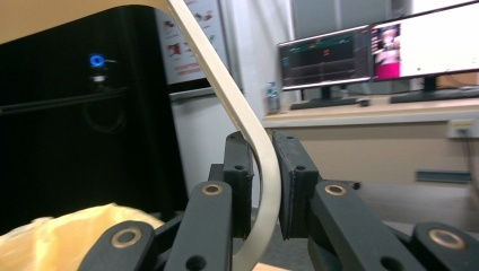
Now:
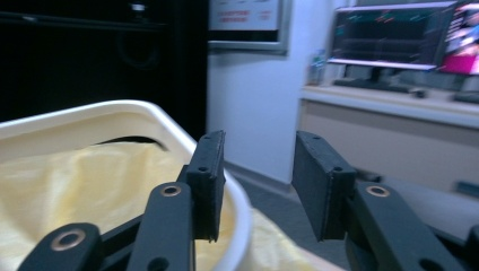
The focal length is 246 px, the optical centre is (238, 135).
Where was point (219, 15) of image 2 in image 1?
[176, 69]
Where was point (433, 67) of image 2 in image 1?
[368, 78]
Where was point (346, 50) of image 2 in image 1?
[295, 77]
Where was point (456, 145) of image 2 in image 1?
[405, 140]
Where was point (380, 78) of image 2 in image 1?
[331, 95]
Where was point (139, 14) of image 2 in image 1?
[101, 84]
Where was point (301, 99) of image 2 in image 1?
[265, 129]
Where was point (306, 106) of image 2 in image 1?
[272, 134]
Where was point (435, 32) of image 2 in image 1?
[362, 49]
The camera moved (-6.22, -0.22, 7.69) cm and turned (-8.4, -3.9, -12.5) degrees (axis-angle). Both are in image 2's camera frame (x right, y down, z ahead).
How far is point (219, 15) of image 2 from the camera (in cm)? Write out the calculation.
In image 1: (176, 69)
Lens distortion: small
With the camera's turn undone = (176, 69) rotated by (8.4, 3.9, 12.5) degrees = (211, 19)
Disparity in x = 211 - 219 = -8 px, too small to triangulate
Estimated depth ~ 155.0 cm
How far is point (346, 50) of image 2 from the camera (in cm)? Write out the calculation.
In image 1: (295, 77)
Lens distortion: small
With the camera's turn undone = (295, 77) rotated by (8.4, 3.9, 12.5) degrees = (332, 53)
Disparity in x = 332 - 346 = -14 px
Pixels from centre = 332 - 238 = 94 px
Depth = (focal length * move right - pixels from centre * move ahead) / disparity = (246 * (-6.22) - 94 * 7.69) / (-14) = (-1530.12 - 722.86) / (-14) = -2252.98 / (-14) = 160.9 cm
